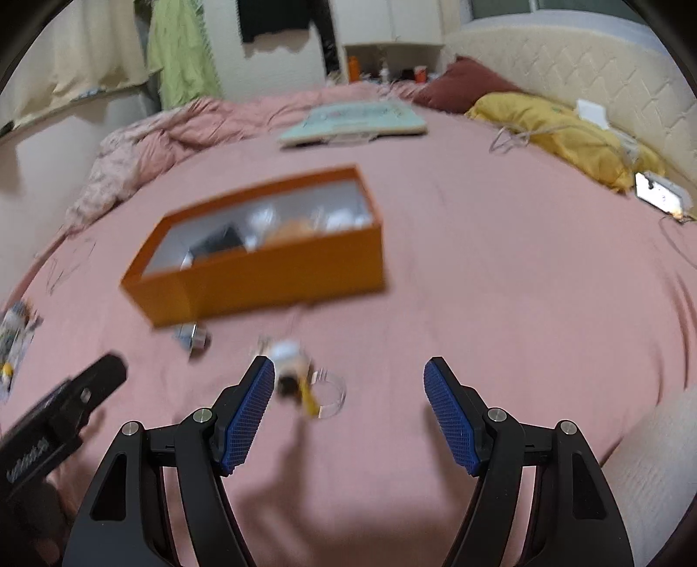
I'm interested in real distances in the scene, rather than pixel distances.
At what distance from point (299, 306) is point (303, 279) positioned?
29 mm

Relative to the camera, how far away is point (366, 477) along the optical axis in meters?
0.121

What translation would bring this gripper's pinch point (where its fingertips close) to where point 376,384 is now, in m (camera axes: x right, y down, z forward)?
(0.017, 0.021, 0.034)

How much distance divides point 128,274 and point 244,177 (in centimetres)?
37.4

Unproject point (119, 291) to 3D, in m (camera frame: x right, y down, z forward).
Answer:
(-0.328, -0.002, 0.285)

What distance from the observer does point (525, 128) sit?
48.9 cm

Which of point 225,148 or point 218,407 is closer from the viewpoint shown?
point 218,407

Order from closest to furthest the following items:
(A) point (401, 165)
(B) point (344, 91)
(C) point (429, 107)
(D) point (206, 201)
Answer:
(D) point (206, 201) < (A) point (401, 165) < (C) point (429, 107) < (B) point (344, 91)

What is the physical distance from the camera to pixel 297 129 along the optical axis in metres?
0.648

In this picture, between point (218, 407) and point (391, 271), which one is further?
point (391, 271)

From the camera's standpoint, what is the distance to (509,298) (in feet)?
0.627

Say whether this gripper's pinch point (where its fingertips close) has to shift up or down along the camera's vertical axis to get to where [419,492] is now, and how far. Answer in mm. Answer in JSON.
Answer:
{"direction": "down", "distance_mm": 69}

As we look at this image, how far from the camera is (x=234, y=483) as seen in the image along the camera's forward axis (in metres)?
0.121

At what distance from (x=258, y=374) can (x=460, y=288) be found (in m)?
0.172

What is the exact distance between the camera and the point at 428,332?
184 mm

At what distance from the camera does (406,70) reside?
52.61 inches

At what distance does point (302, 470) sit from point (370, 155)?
19.95 inches

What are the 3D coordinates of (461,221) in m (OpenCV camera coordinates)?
(0.129, -0.079, 0.273)

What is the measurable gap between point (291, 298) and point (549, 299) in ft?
0.718

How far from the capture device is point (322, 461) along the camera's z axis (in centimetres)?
13.0

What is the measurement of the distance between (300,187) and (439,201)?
6.76 inches

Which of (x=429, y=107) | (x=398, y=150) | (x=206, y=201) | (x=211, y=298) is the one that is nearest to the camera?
(x=211, y=298)

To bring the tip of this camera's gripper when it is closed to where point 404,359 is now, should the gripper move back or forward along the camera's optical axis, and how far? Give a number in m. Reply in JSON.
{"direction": "forward", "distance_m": 0.043}

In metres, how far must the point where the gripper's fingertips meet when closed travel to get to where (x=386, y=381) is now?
0.045

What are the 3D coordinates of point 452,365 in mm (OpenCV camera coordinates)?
(69, 47, 161)

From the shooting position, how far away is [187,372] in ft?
0.606

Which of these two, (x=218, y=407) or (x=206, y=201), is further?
(x=206, y=201)
